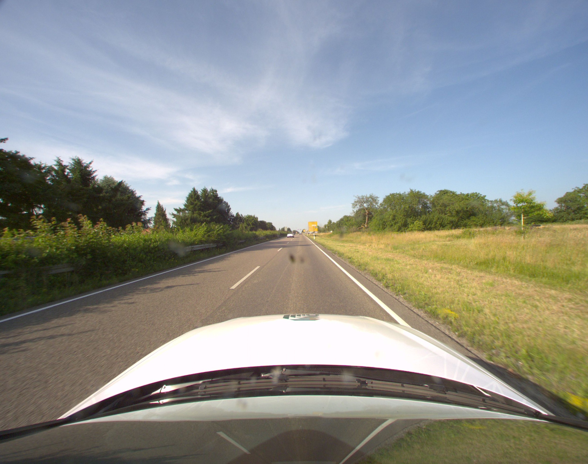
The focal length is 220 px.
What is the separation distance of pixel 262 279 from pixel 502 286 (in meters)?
6.81

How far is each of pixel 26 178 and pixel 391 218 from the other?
46.6 m

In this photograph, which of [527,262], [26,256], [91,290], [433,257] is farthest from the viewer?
[433,257]

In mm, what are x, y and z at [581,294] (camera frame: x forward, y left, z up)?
(4839, -6240, -1377)

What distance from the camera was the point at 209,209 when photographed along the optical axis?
6698 cm

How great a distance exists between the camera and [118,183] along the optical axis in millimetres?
37187

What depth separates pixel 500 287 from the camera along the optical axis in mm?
5993

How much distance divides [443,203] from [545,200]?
3404 cm

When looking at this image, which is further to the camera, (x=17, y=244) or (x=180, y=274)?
(x=180, y=274)

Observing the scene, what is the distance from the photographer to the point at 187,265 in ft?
35.1

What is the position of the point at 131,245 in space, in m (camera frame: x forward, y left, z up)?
(8.67, 6.56, -0.56)

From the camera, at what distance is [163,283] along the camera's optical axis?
6883 mm

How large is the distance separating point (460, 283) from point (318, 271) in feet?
14.5

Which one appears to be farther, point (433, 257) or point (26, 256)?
point (433, 257)

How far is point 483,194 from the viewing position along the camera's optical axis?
68.7m

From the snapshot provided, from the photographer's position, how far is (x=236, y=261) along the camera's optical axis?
11839 millimetres

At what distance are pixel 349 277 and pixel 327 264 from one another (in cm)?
275

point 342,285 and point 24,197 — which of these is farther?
point 24,197

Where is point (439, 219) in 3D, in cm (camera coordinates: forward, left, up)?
(4105, -2628, 201)

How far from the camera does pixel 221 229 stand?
1919 centimetres

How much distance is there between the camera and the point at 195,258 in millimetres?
12729

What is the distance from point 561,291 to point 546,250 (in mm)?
4904

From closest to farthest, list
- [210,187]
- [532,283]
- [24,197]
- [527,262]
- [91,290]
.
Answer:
1. [532,283]
2. [91,290]
3. [527,262]
4. [24,197]
5. [210,187]
